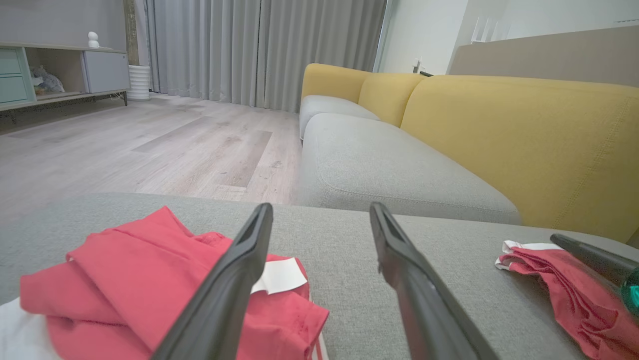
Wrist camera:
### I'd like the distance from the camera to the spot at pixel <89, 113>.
Around 75.1 inches.

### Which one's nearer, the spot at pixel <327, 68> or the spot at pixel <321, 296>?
The closer one is the spot at pixel <321, 296>.

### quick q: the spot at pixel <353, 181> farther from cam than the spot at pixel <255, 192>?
No.

